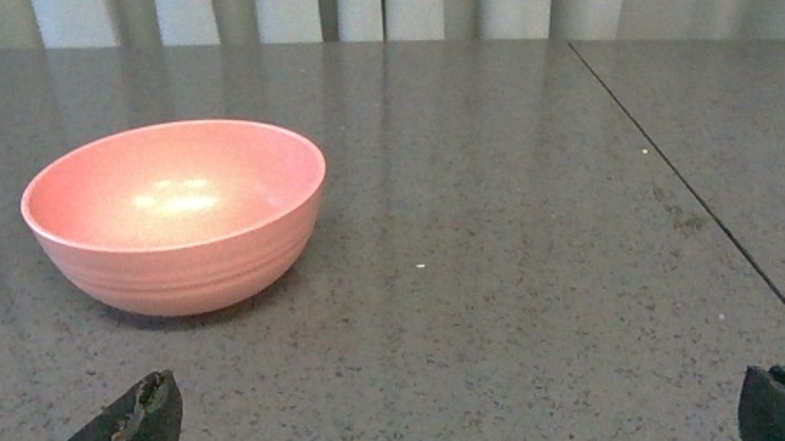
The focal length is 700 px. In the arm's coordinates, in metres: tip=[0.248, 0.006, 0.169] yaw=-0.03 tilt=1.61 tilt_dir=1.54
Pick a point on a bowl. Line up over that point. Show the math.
Bowl: at (171, 217)
Where the gripper would land: below the picture
Gap right in the picture ~ -0.130 m
Gap up in the picture ~ 0.266 m
Picture right, in the arm's axes = (cos(yaw), sin(yaw)) = (cos(-0.03), sin(-0.03)) = (1.000, -0.030)
Picture up, in the arm's axes = (-sin(yaw), cos(yaw)) = (0.030, 1.000)
Move = gap right * picture right + gap up * picture up = -0.130 * (1.000, -0.030) + 0.266 * (0.030, 1.000) = (-0.122, 0.270) m
Goal = tip + move = (0.248, 0.006) + (-0.122, 0.270) = (0.126, 0.276) m
Length of the move = sqrt((-0.122)**2 + 0.270**2) = 0.296 m
Lined up before the move (within 0.02 m)? 0.296 >= 0.02, so no
